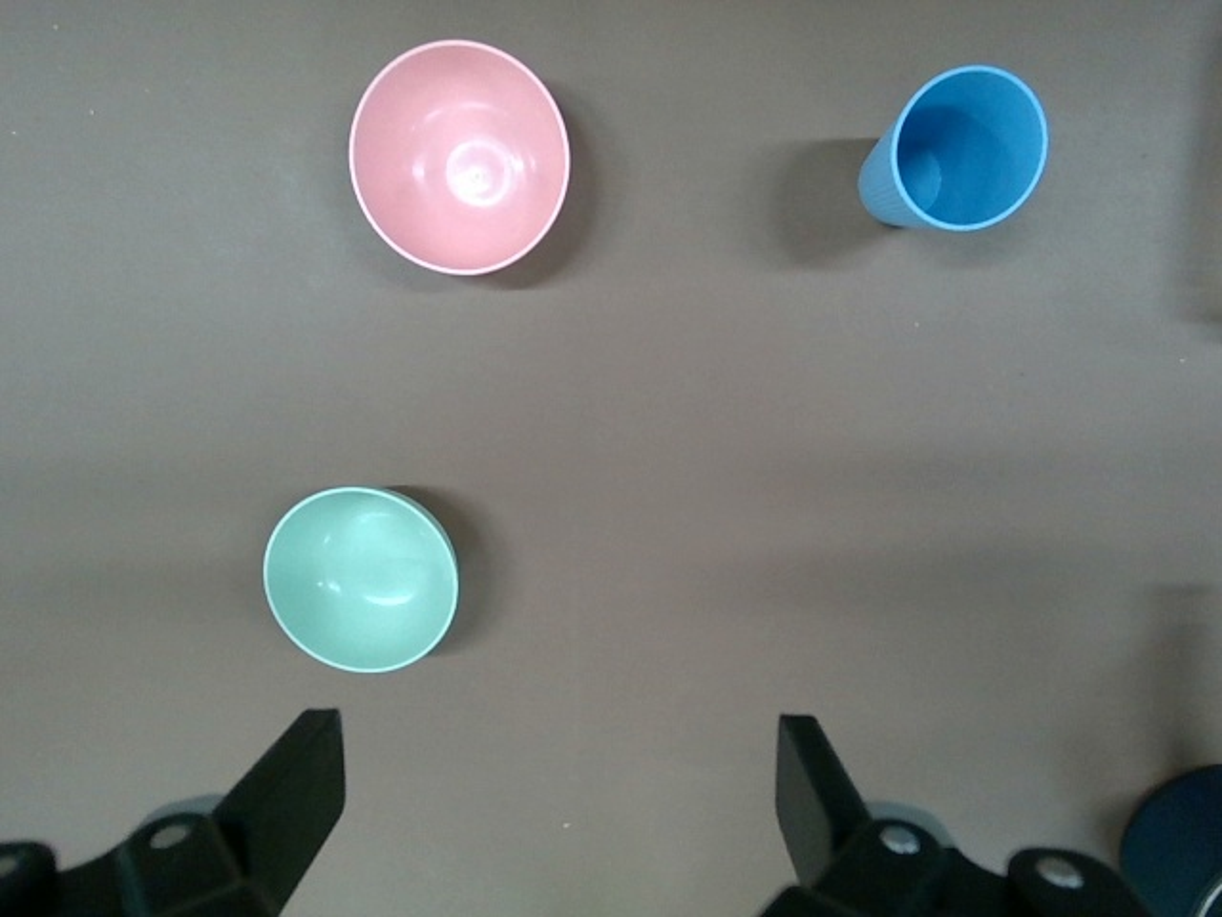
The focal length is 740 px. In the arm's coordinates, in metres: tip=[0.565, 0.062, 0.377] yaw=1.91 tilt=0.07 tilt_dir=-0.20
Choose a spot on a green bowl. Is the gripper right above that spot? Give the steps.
Green bowl: pixel (358, 562)
Going straight down, the gripper lands at: (614, 451)
Offset right in the image ≈ -0.193 m
Offset up in the image ≈ -0.082 m
Image right, in the arm's axes = (cos(yaw), sin(yaw)) = (cos(1.91), sin(1.91)) = (-0.333, 0.943)
Image up, in the arm's axes = (-sin(yaw), cos(yaw)) = (-0.943, -0.333)
Move = offset right × image right + offset up × image up = -0.193 × (-0.333, 0.943) + (-0.082) × (-0.943, -0.333) = (0.142, -0.155) m
Goal = tip + move = (0.565, 0.062) + (0.142, -0.155) = (0.707, -0.093) m
Distance to move = √(0.142² + (-0.155)²) = 0.210 m
Lined up (within 0.02 m)? 0.210 ≥ 0.02, so no
